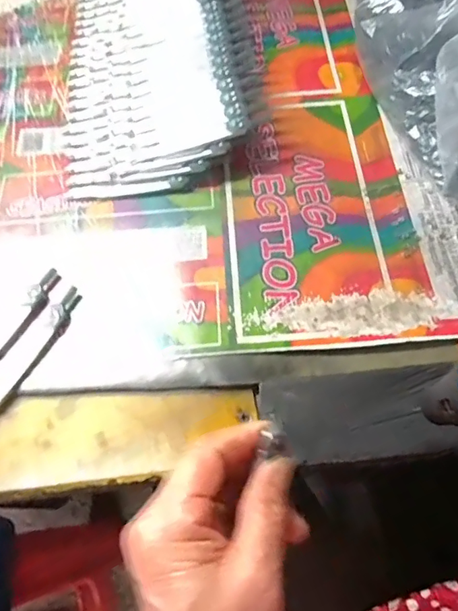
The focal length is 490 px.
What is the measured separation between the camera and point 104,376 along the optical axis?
1.041 feet

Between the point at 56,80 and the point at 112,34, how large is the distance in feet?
0.225

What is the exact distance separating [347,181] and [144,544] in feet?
0.943

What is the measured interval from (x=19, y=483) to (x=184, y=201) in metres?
0.217

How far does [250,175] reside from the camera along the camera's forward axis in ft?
1.257

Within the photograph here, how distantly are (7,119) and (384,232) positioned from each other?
1.094 ft

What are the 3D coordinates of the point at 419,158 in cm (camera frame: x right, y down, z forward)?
(15.1, -11.6, 37.6)

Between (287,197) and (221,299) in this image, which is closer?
(221,299)

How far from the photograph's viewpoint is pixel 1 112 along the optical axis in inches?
16.78

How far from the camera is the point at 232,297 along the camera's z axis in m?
0.337

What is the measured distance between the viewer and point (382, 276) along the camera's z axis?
0.338 metres

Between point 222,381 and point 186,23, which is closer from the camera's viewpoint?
point 222,381

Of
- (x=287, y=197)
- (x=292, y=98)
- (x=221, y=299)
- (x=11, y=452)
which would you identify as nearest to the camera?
(x=11, y=452)

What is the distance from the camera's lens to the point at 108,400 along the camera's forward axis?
31.1 cm

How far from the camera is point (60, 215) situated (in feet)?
1.234

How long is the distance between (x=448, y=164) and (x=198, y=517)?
0.942ft

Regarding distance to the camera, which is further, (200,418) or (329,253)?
(329,253)

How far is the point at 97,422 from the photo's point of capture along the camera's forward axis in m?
0.306

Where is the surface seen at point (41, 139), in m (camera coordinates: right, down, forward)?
(-0.159, -0.141, 0.410)

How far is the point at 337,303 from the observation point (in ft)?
1.082

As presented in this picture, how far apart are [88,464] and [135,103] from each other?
278mm

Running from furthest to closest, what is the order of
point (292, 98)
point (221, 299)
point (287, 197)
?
point (292, 98), point (287, 197), point (221, 299)

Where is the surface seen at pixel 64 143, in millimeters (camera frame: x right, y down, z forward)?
(-137, -136, 405)
